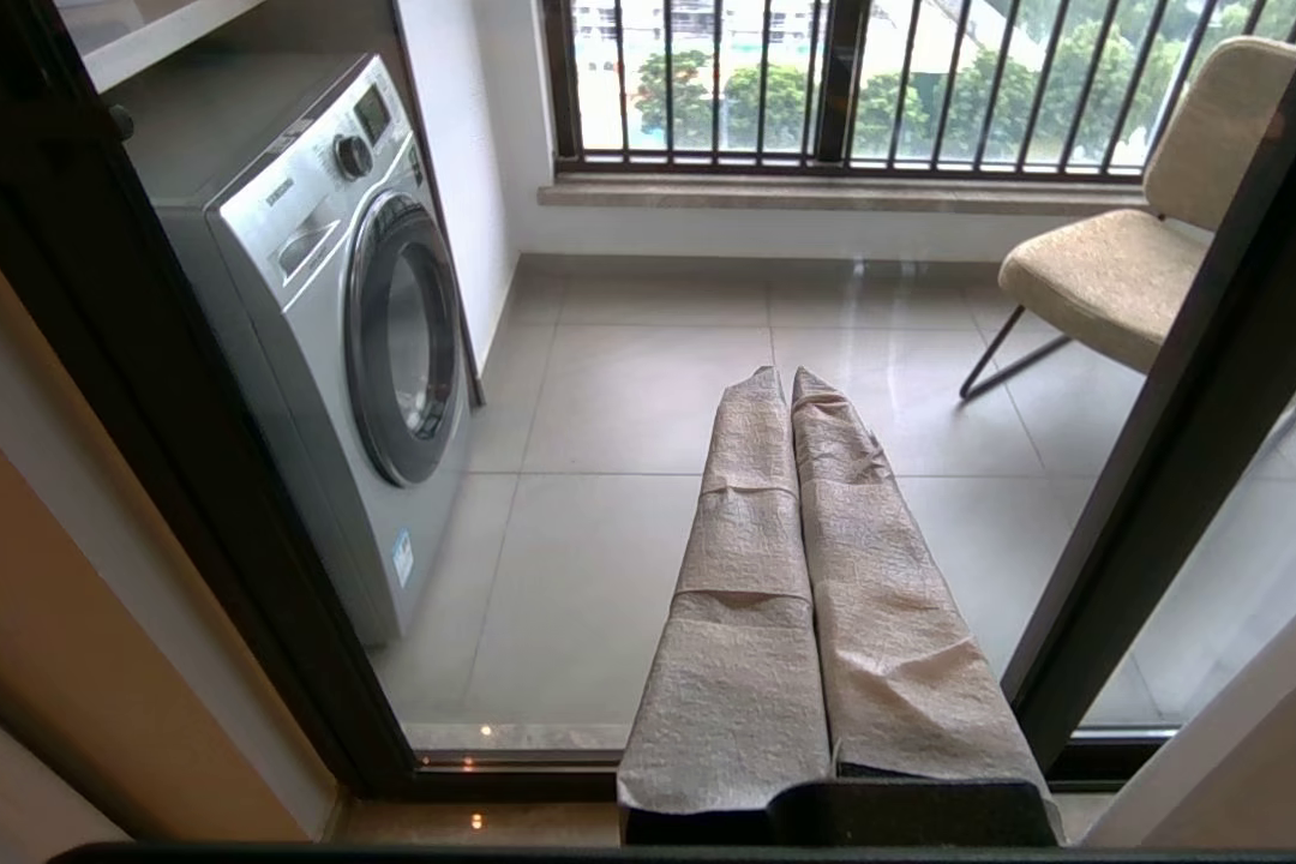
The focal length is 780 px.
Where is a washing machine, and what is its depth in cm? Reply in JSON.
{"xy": [273, 148], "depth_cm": 94.8}
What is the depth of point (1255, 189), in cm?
60.0
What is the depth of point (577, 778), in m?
1.205
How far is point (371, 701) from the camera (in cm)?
101.6
